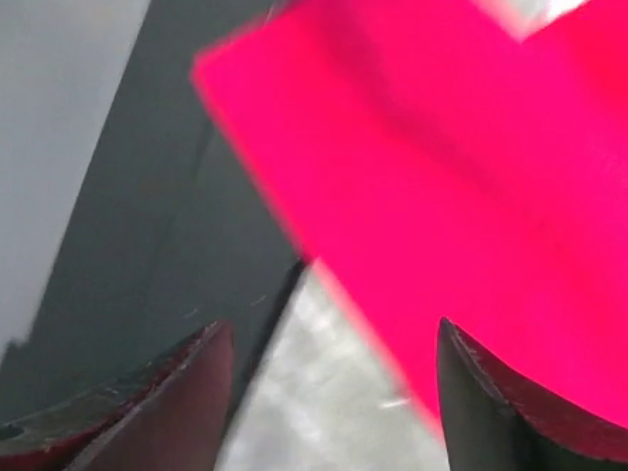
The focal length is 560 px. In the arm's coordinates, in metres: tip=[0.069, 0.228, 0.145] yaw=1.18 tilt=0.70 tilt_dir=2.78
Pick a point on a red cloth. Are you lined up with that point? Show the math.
Red cloth: at (572, 191)
Spot straight below the gripper: (351, 257)
Error right in the picture: about 0.108 m
Error up in the picture: about 0.034 m
Picture right, in the arm's axes = (cos(yaw), sin(yaw)) = (cos(1.18), sin(1.18)) = (0.381, 0.925)
Picture up, in the arm's axes = (-sin(yaw), cos(yaw)) = (-0.925, 0.381)
Move = error right * picture right + error up * picture up = 0.108 * (0.381, 0.925) + 0.034 * (-0.925, 0.381) = (0.010, 0.113) m
Target = tip + move = (0.069, 0.228) + (0.010, 0.113) = (0.079, 0.341) m
Distance to move = sqrt(0.010^2 + 0.113^2) = 0.113 m
Lined up (within 0.02 m)? 0.113 >= 0.02, so no
